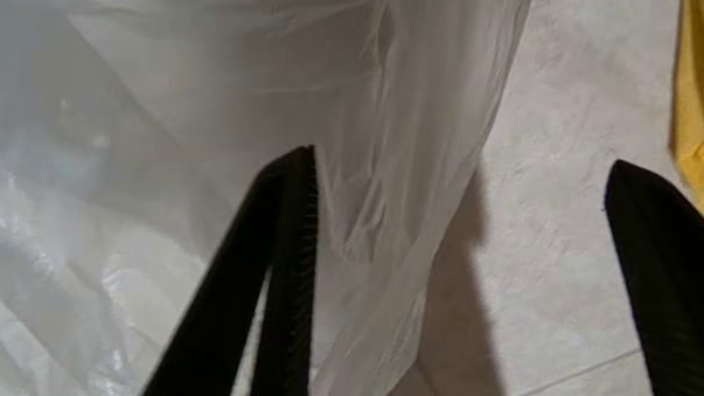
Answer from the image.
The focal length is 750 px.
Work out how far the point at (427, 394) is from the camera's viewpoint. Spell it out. Forty-three centimetres.
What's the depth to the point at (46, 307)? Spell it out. Twenty-eight centimetres.
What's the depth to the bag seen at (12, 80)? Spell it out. Twenty-four centimetres.
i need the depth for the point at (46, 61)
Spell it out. Twenty-three centimetres.
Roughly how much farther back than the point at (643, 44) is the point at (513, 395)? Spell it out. Twelve centimetres.
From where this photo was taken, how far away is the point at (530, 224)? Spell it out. Thirty-seven centimetres.
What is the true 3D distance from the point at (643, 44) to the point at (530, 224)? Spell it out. Ten centimetres.
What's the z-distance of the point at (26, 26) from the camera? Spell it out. Twenty-three centimetres.
